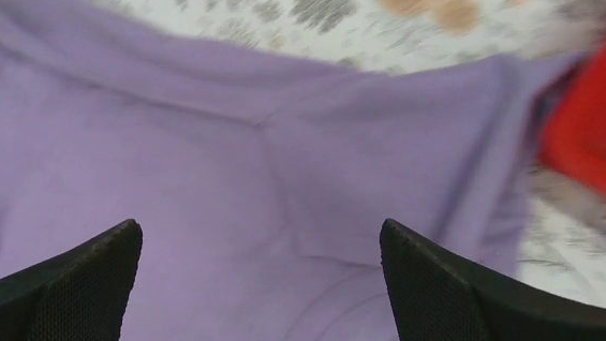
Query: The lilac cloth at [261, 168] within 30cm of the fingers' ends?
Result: yes
